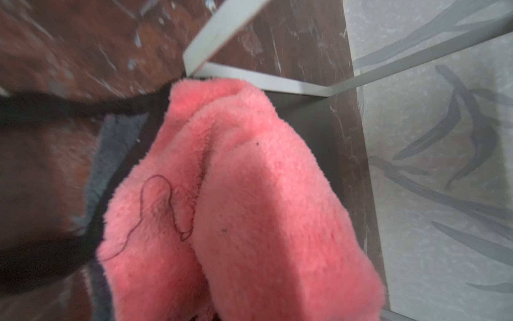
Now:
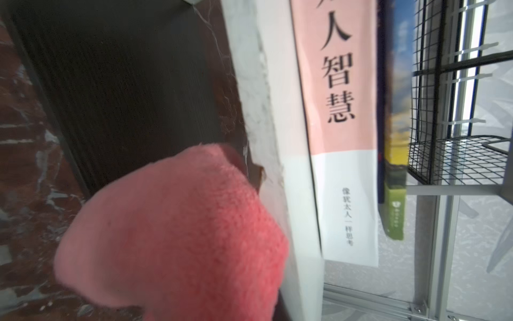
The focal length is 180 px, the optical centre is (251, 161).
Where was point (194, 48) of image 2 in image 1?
[328, 144]
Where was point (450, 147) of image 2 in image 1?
out of view
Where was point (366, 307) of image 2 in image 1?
out of view
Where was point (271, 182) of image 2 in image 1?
moved
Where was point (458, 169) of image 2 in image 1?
out of view
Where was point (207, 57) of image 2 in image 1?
[336, 148]
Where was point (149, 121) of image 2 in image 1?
hidden
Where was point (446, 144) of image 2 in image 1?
out of view
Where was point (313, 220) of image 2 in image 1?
out of view
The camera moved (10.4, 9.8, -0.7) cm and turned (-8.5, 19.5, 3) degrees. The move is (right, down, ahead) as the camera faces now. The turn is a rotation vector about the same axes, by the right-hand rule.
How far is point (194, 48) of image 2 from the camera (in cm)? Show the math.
Same point in image 1: (328, 144)
Lens distortion: small, but non-square pixels can throw off triangulation
Depth by eye: about 27.8 cm
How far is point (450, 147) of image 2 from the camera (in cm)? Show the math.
Same point in image 1: out of view, so can't triangulate
Depth by eye: about 34.2 cm
